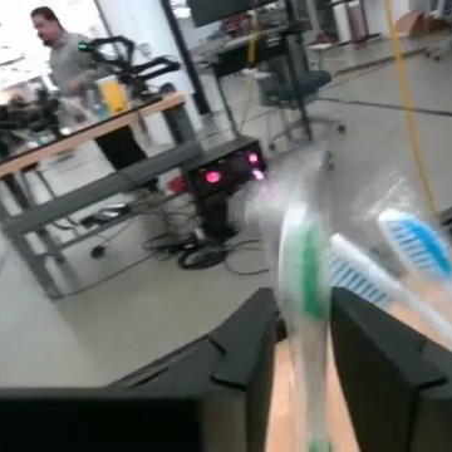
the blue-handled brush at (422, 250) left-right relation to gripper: Right.
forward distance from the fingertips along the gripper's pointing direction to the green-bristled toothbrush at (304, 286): 11 millimeters.
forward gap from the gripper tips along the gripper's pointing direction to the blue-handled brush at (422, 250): 27 millimeters.
